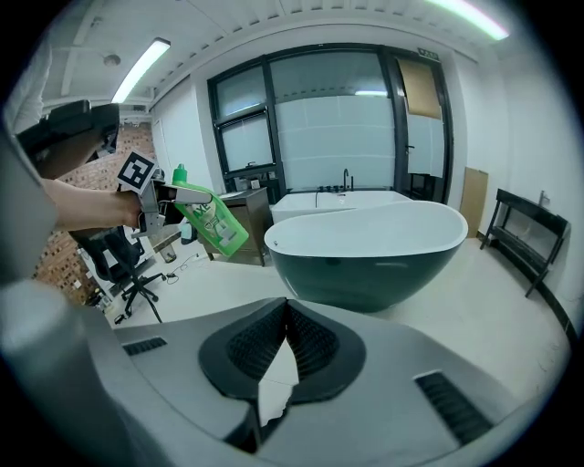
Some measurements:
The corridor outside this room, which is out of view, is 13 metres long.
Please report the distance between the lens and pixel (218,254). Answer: 169 cm.
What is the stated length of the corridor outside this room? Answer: 13 metres
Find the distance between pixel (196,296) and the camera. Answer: 107 cm.
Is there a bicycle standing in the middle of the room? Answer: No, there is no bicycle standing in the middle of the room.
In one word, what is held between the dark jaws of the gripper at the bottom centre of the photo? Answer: Nothing
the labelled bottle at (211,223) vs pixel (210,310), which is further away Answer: Pixel (210,310).
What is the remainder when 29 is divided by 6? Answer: The remainder is 5
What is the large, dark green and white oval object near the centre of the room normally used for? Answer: It is normally used for bathing.
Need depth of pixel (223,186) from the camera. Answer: 196 cm.
